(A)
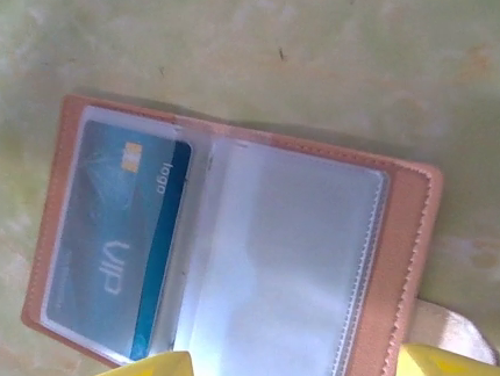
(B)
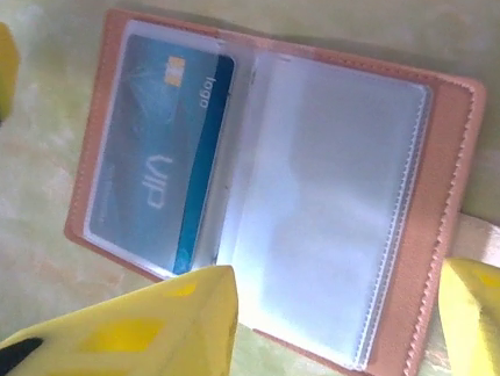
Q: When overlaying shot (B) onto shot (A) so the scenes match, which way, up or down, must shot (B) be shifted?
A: Down
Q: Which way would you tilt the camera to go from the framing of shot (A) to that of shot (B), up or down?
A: Down
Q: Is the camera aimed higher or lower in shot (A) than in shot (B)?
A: Higher
